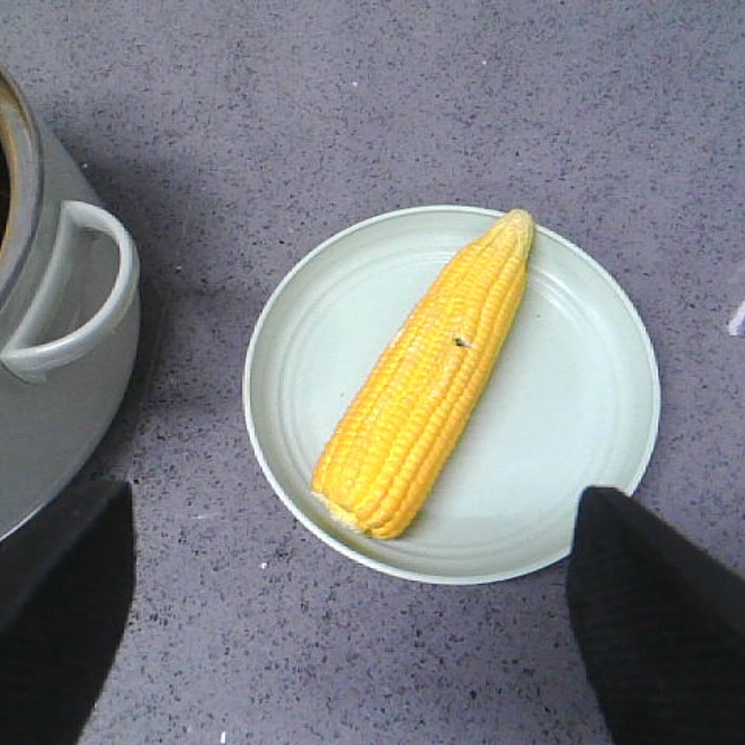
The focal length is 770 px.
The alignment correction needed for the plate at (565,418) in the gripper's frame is 0.10 metres to the right and 0.09 metres down.
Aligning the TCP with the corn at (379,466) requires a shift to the right.
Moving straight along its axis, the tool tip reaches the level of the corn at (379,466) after 0.18 metres.
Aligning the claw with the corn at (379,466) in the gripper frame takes 0.01 metres to the right and 0.09 metres down.
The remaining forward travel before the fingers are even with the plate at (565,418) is 0.23 metres.
